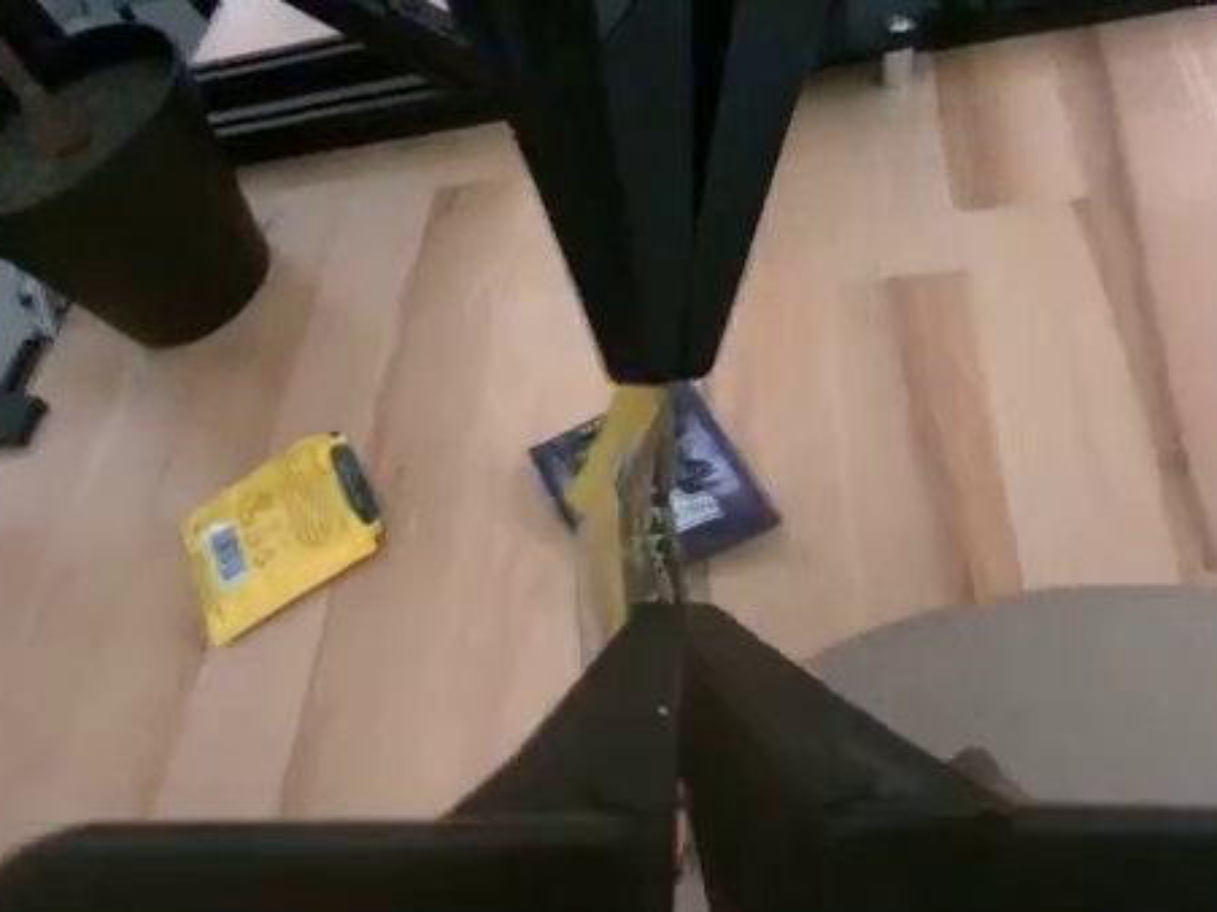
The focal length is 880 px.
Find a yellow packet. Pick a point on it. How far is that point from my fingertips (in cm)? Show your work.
Where the fingertips would meet: pixel (685, 640), depth ~ 10.9 cm
Yellow packet: pixel (287, 527), depth ~ 33.0 cm
Forward = object depth - fingertip depth = 33.0 - 10.9 = 22.1 cm
Right of the fingertips ~ -12.9 cm
Down from the fingertips ~ -0.5 cm
Straight-line distance = sqrt(forward**2 + right**2 + down**2) = sqrt(22.1**2 + (-12.9)**2 + (-0.5)**2) = 25.6 cm
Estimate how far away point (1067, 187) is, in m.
0.329
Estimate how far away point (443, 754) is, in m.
0.275
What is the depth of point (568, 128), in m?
0.098
